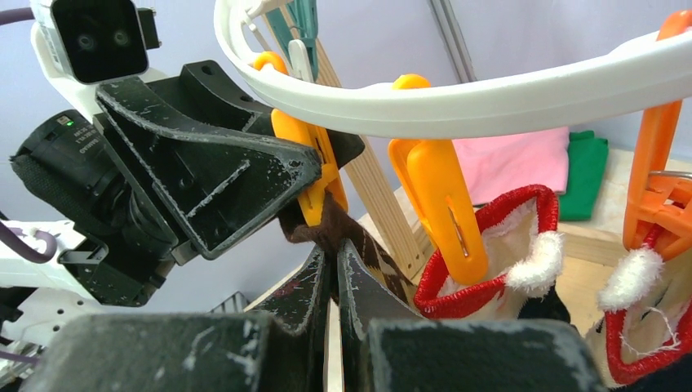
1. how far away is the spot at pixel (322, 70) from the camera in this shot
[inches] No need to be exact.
About 16 inches from the camera.
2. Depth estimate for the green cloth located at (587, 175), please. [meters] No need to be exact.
About 0.55 meters from the camera.
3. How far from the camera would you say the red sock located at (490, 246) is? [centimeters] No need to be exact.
That's 16 centimeters.
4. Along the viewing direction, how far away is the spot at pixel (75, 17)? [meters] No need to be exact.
It's 0.18 meters away.
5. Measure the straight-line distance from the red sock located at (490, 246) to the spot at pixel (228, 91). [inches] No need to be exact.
Estimated: 6 inches.
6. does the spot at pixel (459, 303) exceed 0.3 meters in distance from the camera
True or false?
false
